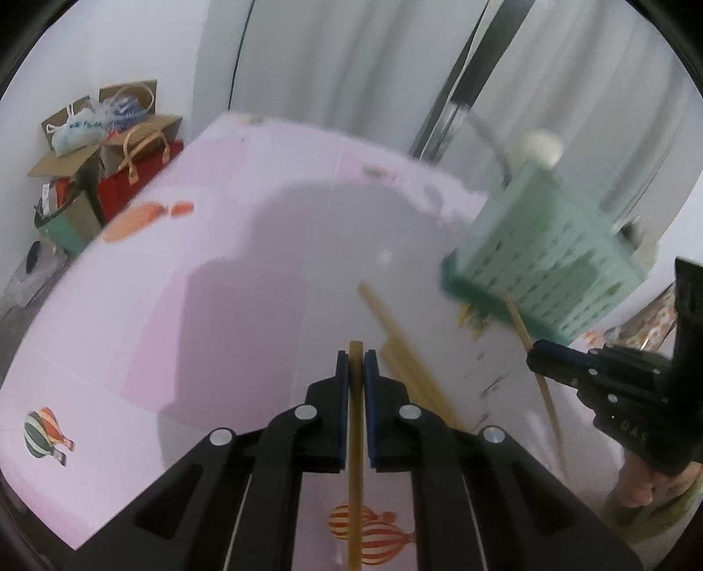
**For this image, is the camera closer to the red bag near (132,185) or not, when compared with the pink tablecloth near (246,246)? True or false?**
False

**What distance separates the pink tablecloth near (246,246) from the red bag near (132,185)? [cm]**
75.2 centimetres

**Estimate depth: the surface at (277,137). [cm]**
33.3 centimetres

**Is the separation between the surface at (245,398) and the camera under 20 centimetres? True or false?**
True

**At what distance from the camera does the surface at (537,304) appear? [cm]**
20.7 centimetres

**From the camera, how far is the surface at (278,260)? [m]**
0.192 metres

